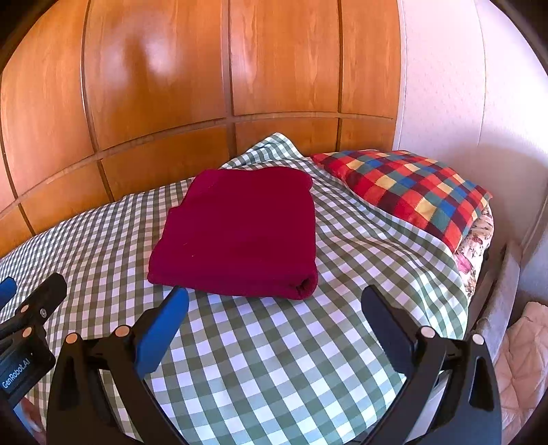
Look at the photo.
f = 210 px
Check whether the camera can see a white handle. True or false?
false

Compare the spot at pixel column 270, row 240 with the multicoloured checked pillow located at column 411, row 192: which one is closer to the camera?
the spot at pixel column 270, row 240

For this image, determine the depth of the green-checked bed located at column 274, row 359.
17.2 centimeters

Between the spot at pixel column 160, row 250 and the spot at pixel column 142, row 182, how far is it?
44.3 centimeters

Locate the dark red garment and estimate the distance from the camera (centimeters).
column 240, row 233, 25.0 centimeters

